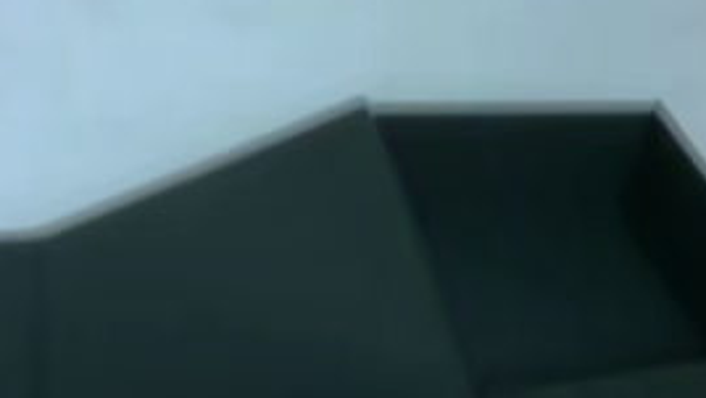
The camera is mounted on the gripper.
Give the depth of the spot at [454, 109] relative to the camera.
Somewhere near 49.4 centimetres.
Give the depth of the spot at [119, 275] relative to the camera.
Somewhere near 44.0 centimetres.
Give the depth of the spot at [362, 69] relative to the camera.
Somewhere near 46.7 centimetres.
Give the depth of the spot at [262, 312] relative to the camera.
Somewhere near 38.9 centimetres.
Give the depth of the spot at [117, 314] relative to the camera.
Somewhere near 42.3 centimetres.
